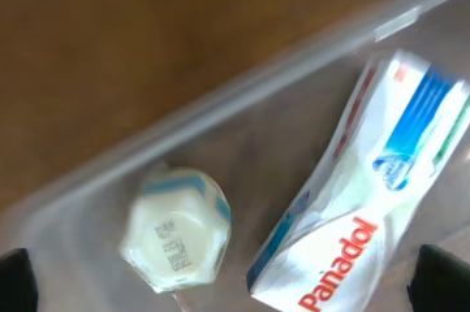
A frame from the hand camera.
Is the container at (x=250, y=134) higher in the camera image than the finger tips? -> Yes.
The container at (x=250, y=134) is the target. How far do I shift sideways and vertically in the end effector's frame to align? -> You'd move 12 millimeters to the right and 27 millimeters down.
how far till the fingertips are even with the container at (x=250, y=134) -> Still 117 millimeters.
